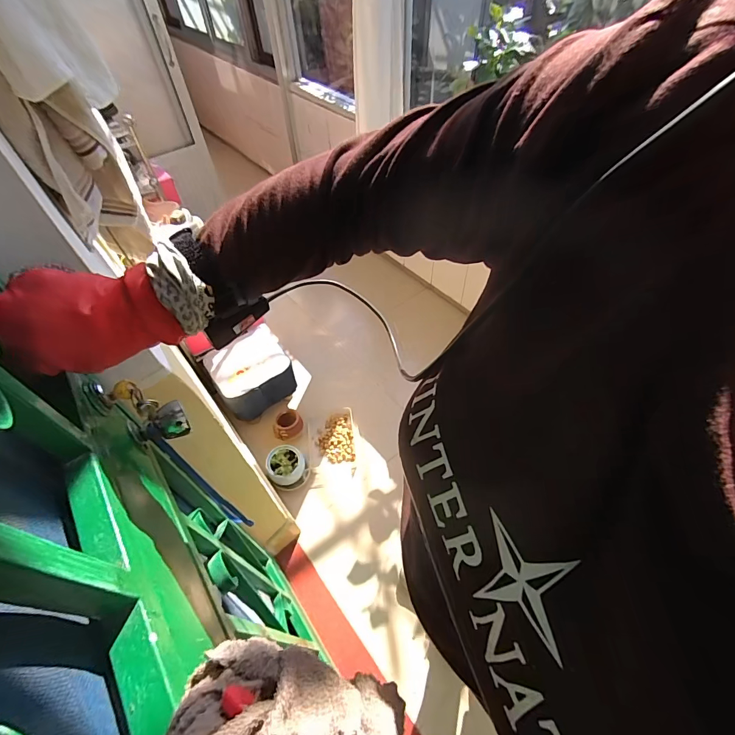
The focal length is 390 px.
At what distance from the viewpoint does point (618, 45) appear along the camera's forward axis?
150 mm

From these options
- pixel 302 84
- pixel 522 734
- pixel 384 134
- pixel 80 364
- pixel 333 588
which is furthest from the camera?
pixel 302 84

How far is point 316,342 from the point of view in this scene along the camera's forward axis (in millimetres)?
1700

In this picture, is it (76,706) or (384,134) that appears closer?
(76,706)

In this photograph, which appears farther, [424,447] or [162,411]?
[162,411]

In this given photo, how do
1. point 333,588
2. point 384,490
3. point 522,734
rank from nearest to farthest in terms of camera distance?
point 522,734 < point 333,588 < point 384,490

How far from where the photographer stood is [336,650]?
1.034m

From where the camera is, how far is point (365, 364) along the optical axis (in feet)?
5.411

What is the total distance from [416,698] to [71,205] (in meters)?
1.258

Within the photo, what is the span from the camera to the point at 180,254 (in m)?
0.314

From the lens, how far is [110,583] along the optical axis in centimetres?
22.3

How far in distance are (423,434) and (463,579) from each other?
8.4 centimetres

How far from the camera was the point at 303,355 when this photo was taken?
5.454 ft

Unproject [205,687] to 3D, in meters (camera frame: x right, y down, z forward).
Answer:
(-0.086, 0.171, 0.205)

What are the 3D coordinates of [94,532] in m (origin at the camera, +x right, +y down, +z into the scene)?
(-0.192, 0.116, 0.271)

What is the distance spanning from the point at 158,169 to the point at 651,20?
2001 millimetres

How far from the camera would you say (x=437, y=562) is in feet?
0.750

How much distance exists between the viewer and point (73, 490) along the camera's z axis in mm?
291

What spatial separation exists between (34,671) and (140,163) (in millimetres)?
1907

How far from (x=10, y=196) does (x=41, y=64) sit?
15.7 centimetres

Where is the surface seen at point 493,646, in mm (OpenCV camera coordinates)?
(64, 141, 194)

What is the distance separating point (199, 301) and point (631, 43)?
0.306 m

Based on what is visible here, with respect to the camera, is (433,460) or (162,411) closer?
(433,460)
